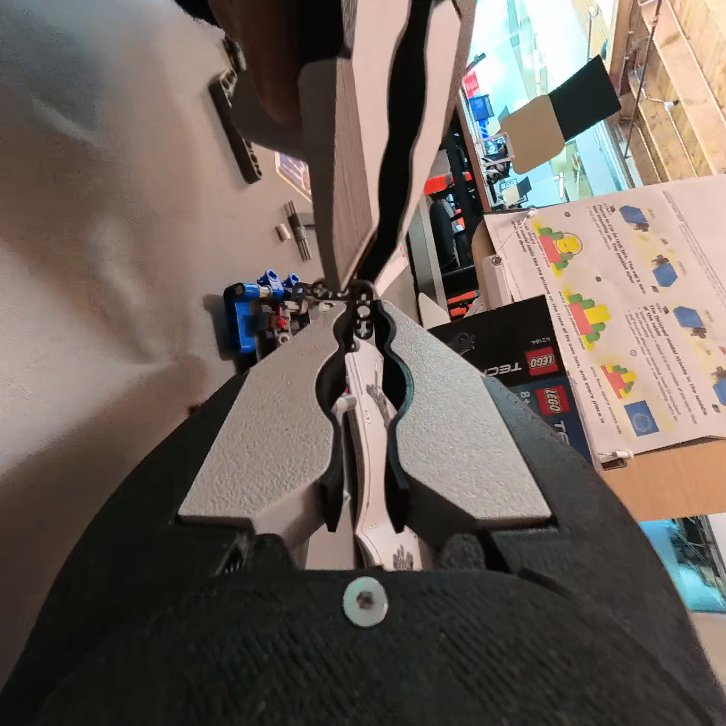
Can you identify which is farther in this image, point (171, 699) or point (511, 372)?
point (511, 372)

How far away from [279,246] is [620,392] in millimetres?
360

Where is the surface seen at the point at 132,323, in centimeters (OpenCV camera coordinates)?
(-8.3, -1.5, 13.7)

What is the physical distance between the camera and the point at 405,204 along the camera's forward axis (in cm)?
12.8

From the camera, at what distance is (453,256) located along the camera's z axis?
2416 mm

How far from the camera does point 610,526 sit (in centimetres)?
6.5

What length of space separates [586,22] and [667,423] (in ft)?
22.107

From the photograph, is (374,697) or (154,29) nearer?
(374,697)

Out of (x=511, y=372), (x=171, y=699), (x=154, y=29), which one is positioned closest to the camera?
(x=171, y=699)

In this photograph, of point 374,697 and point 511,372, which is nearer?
point 374,697

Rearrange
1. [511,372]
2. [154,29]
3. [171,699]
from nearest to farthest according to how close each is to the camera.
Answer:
[171,699], [154,29], [511,372]

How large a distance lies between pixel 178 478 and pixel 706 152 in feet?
21.344

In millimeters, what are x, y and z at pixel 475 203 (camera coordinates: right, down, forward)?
(566, -809, 1841)

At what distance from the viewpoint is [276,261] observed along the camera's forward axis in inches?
8.84

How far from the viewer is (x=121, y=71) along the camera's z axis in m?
0.151

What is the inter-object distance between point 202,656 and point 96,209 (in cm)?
14.6

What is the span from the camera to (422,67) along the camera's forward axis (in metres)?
0.117

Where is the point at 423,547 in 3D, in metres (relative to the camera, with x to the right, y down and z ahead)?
(0.046, 0.138, 0.301)

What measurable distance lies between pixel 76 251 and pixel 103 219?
1.8 centimetres

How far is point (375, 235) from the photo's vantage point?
0.122 metres

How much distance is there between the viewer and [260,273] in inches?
8.21

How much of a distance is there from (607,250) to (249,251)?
1.342 feet

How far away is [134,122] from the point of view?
0.501 ft
